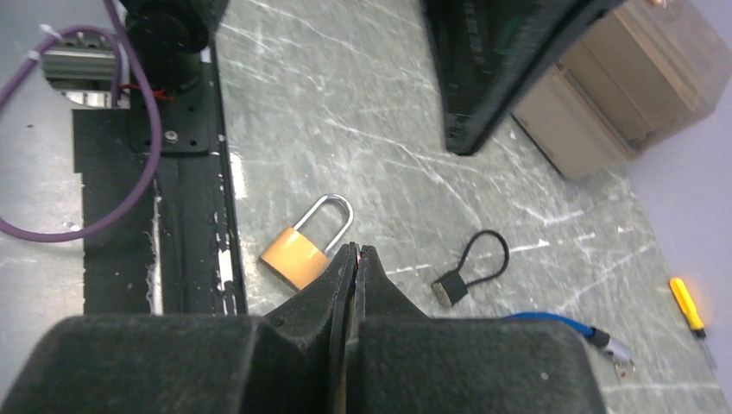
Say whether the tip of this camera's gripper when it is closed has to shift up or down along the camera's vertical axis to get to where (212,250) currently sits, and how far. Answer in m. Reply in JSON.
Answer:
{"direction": "down", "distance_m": 0.025}

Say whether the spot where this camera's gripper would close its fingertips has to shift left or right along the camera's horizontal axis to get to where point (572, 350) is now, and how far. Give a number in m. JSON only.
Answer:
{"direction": "right", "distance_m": 0.023}

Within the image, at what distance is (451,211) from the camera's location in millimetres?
498

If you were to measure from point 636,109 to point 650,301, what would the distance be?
0.322 metres

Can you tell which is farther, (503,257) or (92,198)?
(503,257)

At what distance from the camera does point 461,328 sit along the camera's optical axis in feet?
0.109

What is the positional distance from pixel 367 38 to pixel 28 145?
0.413 m

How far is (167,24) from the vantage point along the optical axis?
0.958 feet

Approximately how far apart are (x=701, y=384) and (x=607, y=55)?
53.3 centimetres

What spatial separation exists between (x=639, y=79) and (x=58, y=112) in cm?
65.0

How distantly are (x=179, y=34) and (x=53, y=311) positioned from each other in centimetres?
24.3

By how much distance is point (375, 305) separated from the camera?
0.277 feet

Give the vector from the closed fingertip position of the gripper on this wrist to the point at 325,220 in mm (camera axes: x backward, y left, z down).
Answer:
(-271, 47, -2)

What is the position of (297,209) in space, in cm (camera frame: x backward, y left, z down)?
(-41.1, 8.3, 0.4)

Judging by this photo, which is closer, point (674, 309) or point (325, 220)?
point (325, 220)

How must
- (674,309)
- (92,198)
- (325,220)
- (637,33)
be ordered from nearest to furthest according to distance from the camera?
(92,198) < (325,220) < (637,33) < (674,309)

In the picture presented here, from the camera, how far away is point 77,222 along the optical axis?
1.052 feet

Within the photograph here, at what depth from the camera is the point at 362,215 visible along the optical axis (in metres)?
0.442

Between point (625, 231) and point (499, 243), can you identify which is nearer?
point (499, 243)

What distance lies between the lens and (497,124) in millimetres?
180

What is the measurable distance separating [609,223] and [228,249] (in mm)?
604

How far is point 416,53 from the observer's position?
576 millimetres

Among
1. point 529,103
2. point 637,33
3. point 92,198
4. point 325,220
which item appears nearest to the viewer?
point 92,198

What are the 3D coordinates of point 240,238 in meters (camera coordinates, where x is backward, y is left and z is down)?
(-0.376, 0.133, 0.033)

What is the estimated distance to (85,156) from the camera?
0.339 meters

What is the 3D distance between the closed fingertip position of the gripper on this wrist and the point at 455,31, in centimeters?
11.2

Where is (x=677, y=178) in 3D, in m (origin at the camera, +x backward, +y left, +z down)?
(-0.637, -0.523, -0.045)
